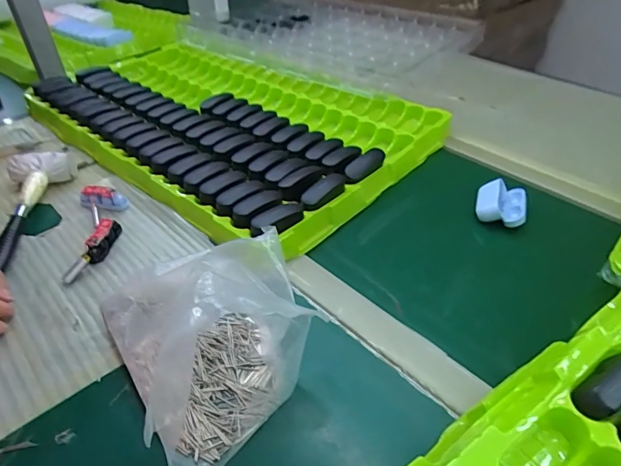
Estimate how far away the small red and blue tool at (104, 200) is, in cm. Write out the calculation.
Edges: (80, 193), (129, 202)
Physical size across the view ≈ 6.1 cm
Size in pixels = sqrt((129 - 80)^2 + (202 - 193)^2) = 50 px
Focal length ≈ 430 px
Distance from the camera = focal length * physical size / size in pixels = 430 * 6.1 / 50 = 52.5 cm
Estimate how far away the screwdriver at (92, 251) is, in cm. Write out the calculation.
Edges: (111, 219), (68, 285)
Physical size across the view ≈ 8.6 cm
Size in pixels = sqrt((111 - 68)^2 + (285 - 219)^2) = 79 px
Distance from the camera = focal length * physical size / size in pixels = 430 * 8.6 / 79 = 46.8 cm
